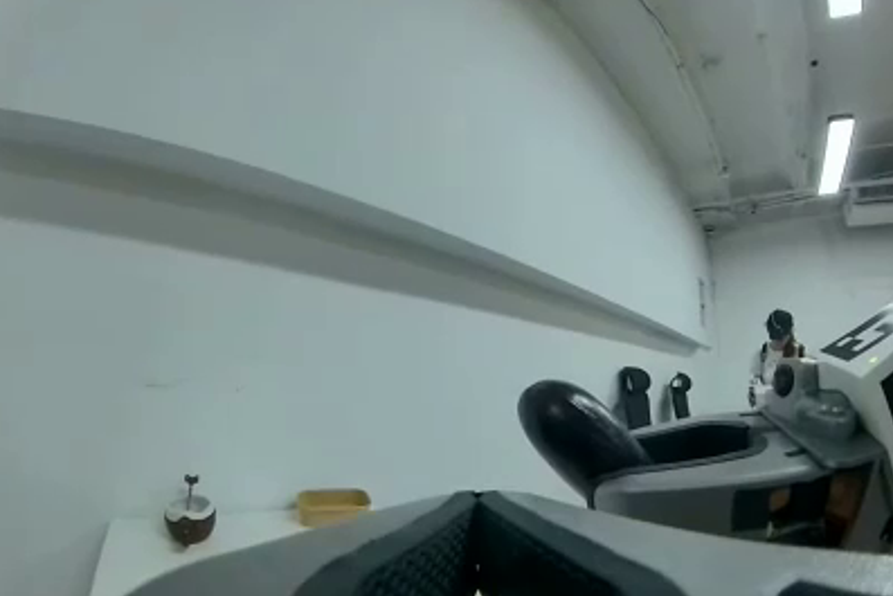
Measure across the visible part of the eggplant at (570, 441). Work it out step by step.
Physical span ≈ 3.8 cm
Opposite edges: (549, 461), (605, 409)
Apparent span = √((605 − 549)² + (461 − 409)²) = 76 px
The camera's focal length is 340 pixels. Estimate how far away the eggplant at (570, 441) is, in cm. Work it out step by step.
Distance = focal length × physical span ÷ apparent span = 340 × 3.8 ÷ 76 = 17.0 cm
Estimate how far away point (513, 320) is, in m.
1.336
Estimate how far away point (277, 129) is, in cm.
61.5
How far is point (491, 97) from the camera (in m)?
1.107
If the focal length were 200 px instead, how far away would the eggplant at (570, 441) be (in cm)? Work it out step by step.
Distance = focal length × physical span ÷ apparent span = 200 × 3.8 ÷ 76 = 10.0 cm
